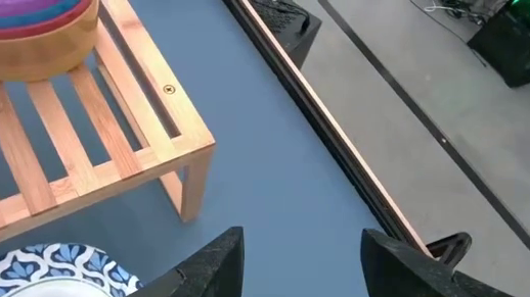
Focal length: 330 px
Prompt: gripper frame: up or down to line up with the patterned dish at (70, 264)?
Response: Down.

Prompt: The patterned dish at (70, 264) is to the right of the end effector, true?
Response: No.

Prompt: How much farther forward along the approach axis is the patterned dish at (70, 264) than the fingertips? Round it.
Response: ~17 centimeters.

